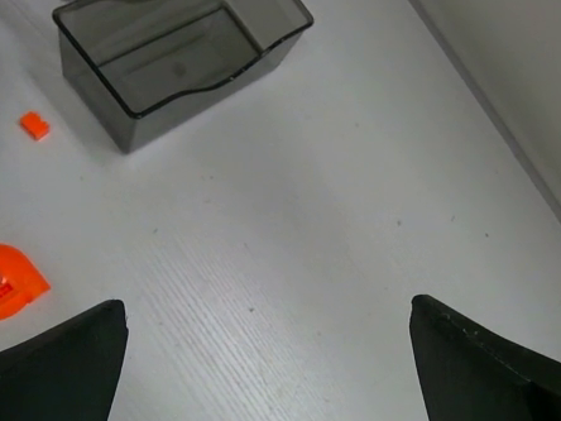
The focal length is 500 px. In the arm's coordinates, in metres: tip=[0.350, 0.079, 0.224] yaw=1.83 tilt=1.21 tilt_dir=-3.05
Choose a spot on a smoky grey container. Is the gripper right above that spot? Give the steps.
Smoky grey container: at (183, 53)
Spot straight below the gripper: (154, 361)
Error right in the image ≈ 0.006 m
Error up in the image ≈ 0.232 m
Image right, in the arm's axes = (cos(yaw), sin(yaw)) = (cos(1.83), sin(1.83)) = (-0.256, 0.967)
Image up, in the arm's axes = (-sin(yaw), cos(yaw)) = (-0.967, -0.256)
Move = error right × image right + error up × image up = 0.006 × (-0.256, 0.967) + 0.232 × (-0.967, -0.256) = (-0.226, -0.054) m
New position = tip + move = (0.350, 0.079) + (-0.226, -0.054) = (0.124, 0.025) m
Distance to move = √((-0.226)² + (-0.054)²) = 0.232 m
Lined up (within 0.02 m)? 0.232 ≥ 0.02, so no
